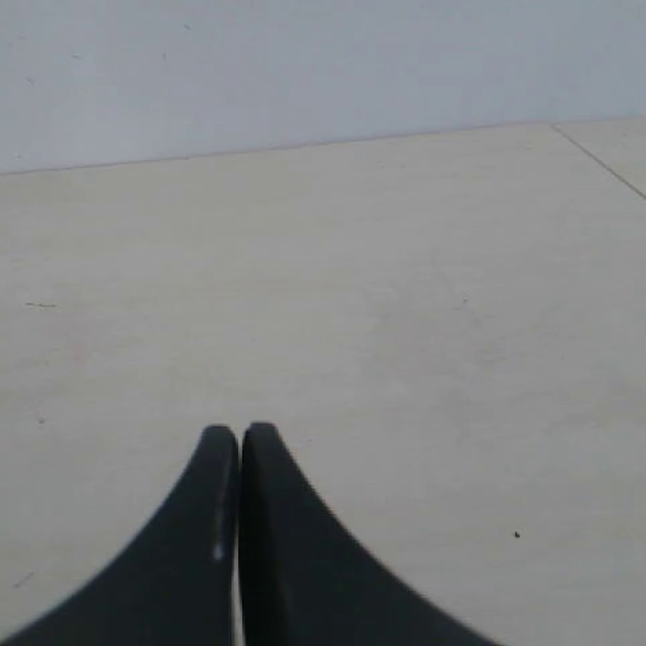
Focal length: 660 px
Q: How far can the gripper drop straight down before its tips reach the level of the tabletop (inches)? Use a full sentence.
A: The tool tip's height over the tabletop is 6.7 in.
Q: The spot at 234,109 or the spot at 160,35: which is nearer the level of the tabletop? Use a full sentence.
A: The one that's lower is the spot at 234,109.
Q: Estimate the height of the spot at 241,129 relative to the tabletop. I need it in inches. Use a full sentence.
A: Measured up from the tabletop, the spot at 241,129 is at 1.0 in.
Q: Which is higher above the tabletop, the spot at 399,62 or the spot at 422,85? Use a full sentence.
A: Of the spot at 399,62 and the spot at 422,85, the spot at 399,62 is higher.
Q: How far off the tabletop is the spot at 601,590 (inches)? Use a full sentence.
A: Measured up from the tabletop, the spot at 601,590 is at 0.0 in.
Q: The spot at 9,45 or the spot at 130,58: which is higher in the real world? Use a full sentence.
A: Of the spot at 9,45 and the spot at 130,58, the spot at 9,45 is higher.
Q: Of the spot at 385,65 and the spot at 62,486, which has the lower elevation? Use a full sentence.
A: The one that's lower is the spot at 62,486.
